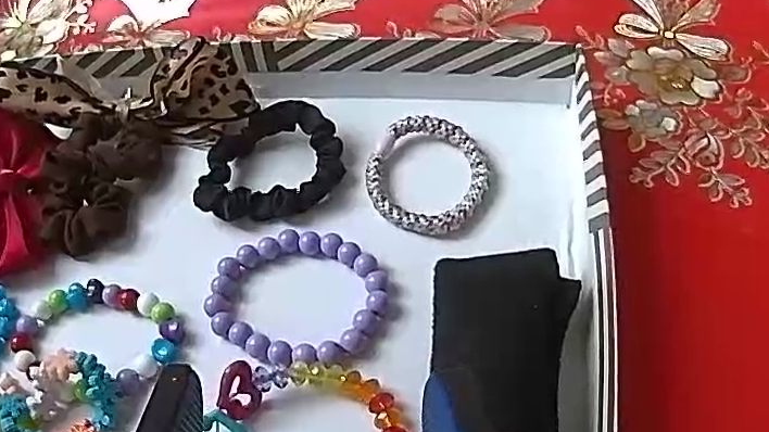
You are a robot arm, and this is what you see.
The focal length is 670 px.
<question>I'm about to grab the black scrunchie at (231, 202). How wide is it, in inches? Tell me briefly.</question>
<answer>About 2.6 in, judging by the image.</answer>
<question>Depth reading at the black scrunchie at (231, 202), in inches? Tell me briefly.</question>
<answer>It's about 11.3 in away.</answer>
